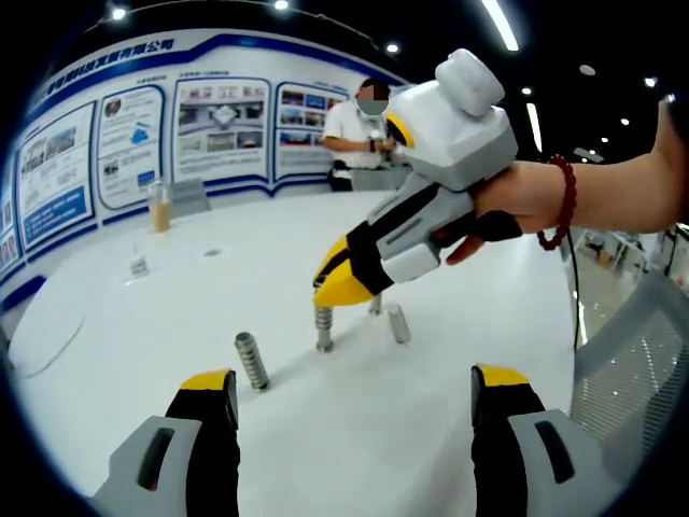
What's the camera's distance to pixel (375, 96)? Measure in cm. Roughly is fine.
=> 124 centimeters
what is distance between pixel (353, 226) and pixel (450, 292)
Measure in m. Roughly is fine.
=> 0.36 meters
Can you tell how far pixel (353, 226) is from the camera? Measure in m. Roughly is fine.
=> 0.62 meters
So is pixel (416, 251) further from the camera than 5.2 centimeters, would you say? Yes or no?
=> yes
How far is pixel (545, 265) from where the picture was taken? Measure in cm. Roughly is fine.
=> 43 centimeters
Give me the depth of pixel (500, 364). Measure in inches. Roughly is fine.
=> 7 inches
